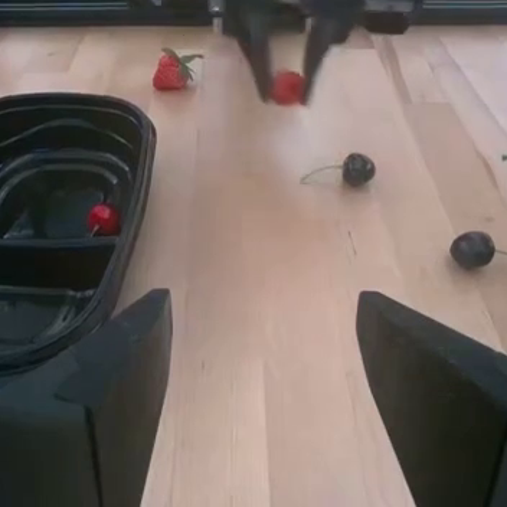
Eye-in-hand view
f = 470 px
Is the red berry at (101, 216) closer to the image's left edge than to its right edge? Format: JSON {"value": "yes"}
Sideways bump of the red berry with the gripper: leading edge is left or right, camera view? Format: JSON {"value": "left"}
